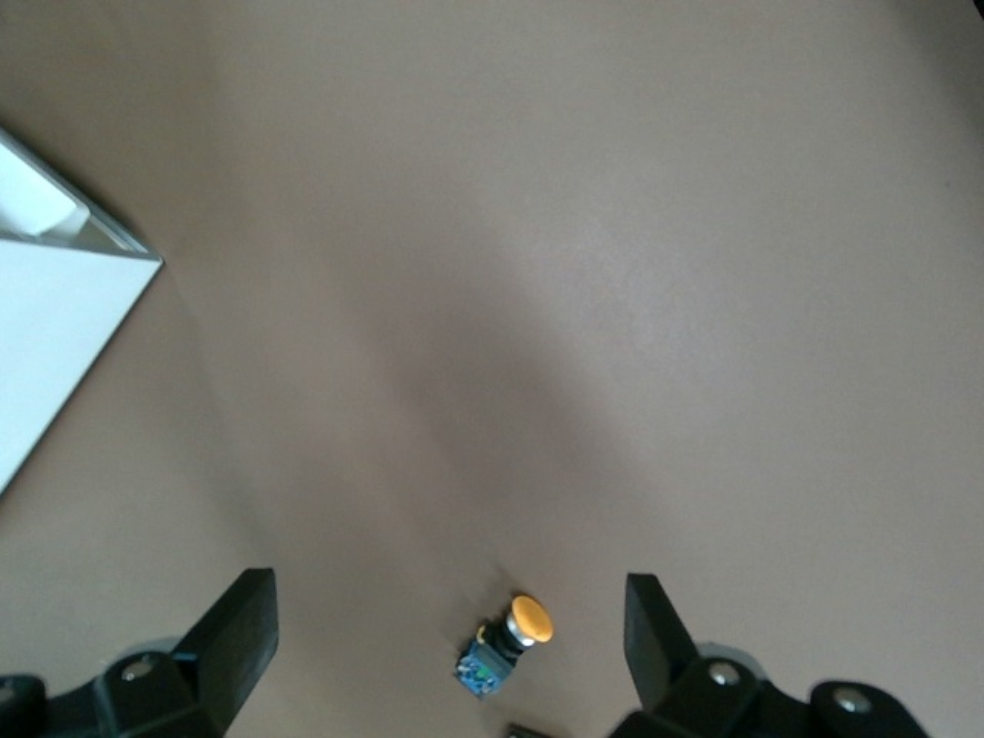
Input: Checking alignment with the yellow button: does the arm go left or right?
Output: Should be right.
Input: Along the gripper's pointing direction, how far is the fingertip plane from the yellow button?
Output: I'd say 27.1 centimetres.
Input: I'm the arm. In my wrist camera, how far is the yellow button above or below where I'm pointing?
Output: About 17.9 centimetres down.
